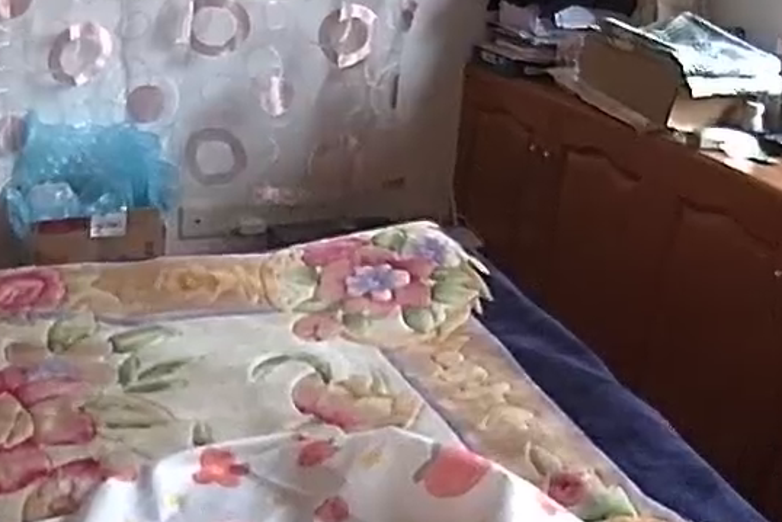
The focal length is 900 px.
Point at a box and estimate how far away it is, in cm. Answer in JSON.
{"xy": [67, 237], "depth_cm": 178.3}
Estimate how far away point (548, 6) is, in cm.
203.7
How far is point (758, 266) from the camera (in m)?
1.52
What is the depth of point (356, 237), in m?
1.51
